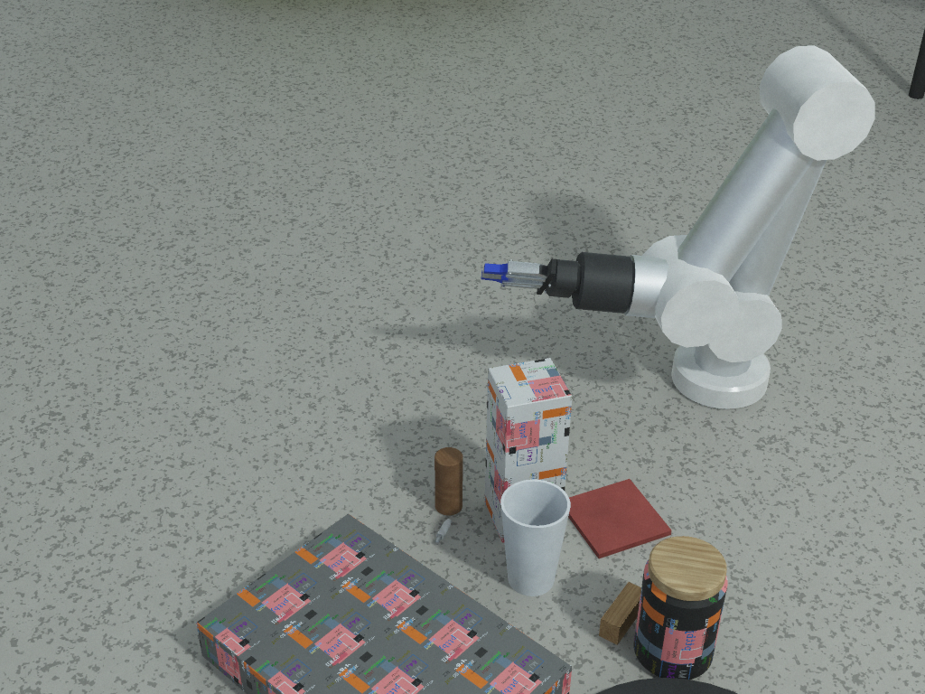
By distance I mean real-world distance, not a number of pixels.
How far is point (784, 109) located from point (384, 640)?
0.714 meters

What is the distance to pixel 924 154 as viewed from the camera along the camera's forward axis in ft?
6.872

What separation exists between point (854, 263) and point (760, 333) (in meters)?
0.424

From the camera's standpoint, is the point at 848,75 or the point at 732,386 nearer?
the point at 848,75

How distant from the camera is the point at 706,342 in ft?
4.613

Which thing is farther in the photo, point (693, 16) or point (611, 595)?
point (693, 16)

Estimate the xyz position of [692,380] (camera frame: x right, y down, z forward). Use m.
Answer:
(0.292, 0.043, 1.515)

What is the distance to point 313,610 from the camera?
118.1 centimetres

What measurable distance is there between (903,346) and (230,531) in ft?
3.068

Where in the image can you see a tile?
(616, 519)

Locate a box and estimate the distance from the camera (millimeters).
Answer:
(525, 429), 1237 millimeters

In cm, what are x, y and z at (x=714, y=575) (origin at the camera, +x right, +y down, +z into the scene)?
(23.6, 21.3, 111.6)

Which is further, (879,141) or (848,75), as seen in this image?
(879,141)

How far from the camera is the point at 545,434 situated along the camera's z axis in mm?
1249

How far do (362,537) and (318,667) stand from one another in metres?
0.173

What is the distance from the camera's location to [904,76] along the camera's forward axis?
2369 mm

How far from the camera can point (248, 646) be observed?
3.752 feet

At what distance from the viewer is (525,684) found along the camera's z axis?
1110mm

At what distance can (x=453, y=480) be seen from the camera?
132.9cm
